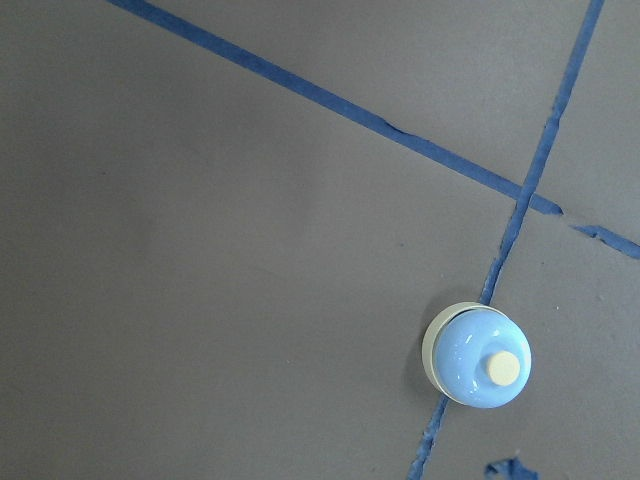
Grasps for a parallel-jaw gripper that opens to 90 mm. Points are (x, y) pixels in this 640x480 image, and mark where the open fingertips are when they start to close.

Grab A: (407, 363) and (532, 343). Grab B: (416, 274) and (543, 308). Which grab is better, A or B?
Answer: A

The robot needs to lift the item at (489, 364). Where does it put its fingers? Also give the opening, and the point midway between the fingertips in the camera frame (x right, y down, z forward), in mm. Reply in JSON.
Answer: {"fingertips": [[443, 412], [497, 294]], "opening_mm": 82, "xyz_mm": [95, 70, 295]}

